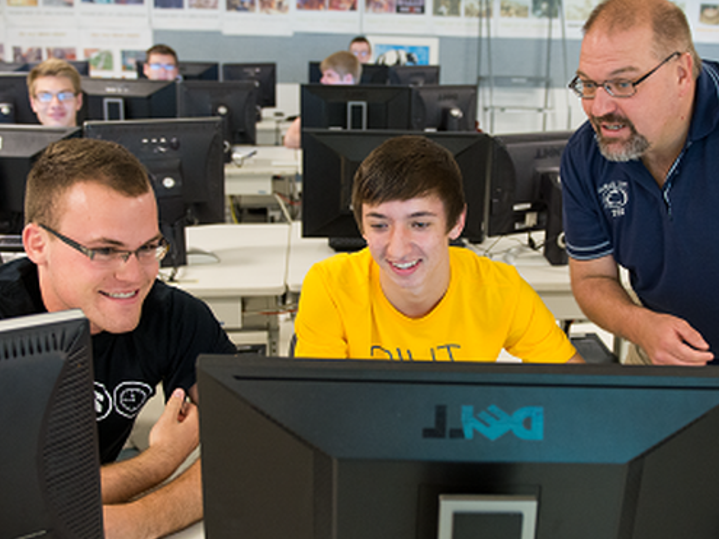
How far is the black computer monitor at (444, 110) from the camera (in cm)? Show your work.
Endpoints: (412, 107), (477, 107)
True span ≈ 33.1 cm
Span in the image = 477 − 412 = 65 px
Focal length ≈ 800 px
Distance = focal length × true span / span in the image = 800 × 33.1 / 65 = 407.4 cm
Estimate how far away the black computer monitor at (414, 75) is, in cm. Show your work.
Endpoints: (389, 75), (440, 75)
True span ≈ 34.9 cm
Span in the image = 440 − 389 = 51 px
Distance = focal length × true span / span in the image = 800 × 34.9 / 51 = 547.5 cm
